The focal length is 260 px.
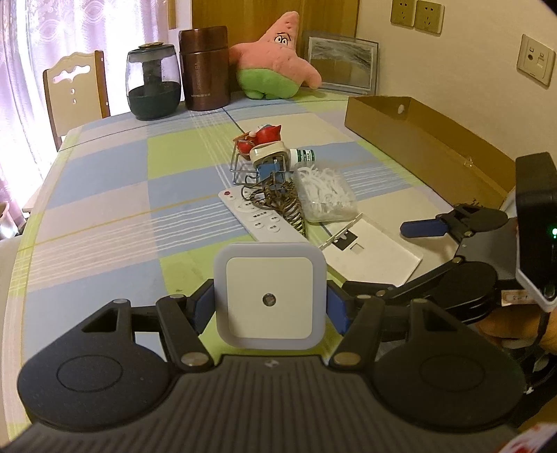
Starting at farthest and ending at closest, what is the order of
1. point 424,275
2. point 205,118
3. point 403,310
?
point 205,118, point 424,275, point 403,310

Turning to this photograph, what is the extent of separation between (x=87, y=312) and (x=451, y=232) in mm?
346

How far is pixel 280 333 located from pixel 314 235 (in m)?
0.160

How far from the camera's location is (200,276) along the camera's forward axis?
22.7cm

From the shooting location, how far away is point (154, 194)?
311 mm

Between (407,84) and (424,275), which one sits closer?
(424,275)

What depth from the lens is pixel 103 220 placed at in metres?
0.271

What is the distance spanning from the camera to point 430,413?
0.117 ft

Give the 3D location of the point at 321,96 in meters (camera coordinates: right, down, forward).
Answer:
(0.132, -0.326, 0.619)

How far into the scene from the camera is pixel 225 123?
477 millimetres

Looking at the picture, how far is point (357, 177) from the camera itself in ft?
1.164

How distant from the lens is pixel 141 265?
0.757ft

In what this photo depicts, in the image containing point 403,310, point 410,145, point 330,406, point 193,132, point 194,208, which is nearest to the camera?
point 330,406

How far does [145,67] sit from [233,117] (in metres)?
0.228

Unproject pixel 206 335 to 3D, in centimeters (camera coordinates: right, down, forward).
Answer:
(-5.0, 8.8, 18.3)

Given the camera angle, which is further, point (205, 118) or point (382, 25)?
point (382, 25)

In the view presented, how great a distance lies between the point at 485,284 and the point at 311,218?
0.622 ft

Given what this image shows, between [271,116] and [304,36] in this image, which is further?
[304,36]

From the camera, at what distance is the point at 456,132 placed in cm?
43.1

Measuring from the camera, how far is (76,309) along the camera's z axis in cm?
18.4

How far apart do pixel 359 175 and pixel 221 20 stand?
0.501 metres

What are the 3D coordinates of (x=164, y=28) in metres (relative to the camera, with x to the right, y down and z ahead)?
(-0.563, -1.010, 1.003)

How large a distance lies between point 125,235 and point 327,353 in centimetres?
23.6
